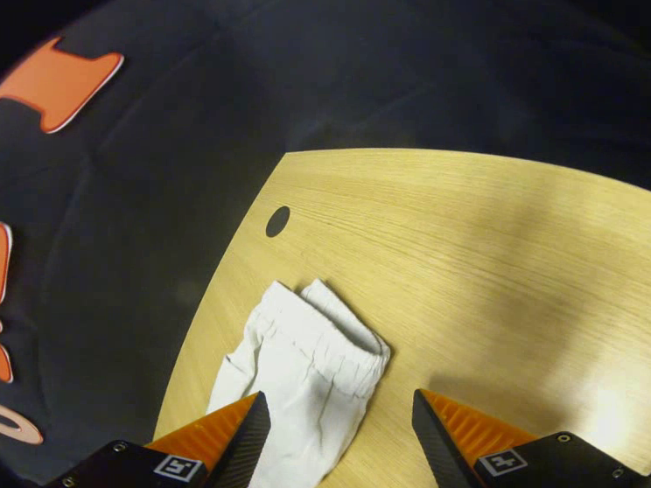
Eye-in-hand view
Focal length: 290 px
Please report the distance between the lens and the spot at pixel (426, 261). Measure in inches. Format: JSON
Answer: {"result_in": 9}
i need the depth for the spot at pixel (297, 137)
Measure in inches. Format: JSON
Answer: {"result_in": 22}
Would the spot at pixel (497, 143) be farther from the viewpoint than the spot at pixel (522, 276)? Format: JSON
Answer: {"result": true}
Identify the one closer to the camera: the spot at pixel (301, 259) or the spot at pixel (202, 198). Format: JSON
Answer: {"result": "spot at pixel (301, 259)"}
Find the distance between the spot at pixel (563, 303) and the camera. Measure in inches. Format: JSON
Answer: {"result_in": 5}
Any idea how far the spot at pixel (297, 137) is from the spot at pixel (301, 259)? Measure in inches. Format: JSON
Answer: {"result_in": 14}
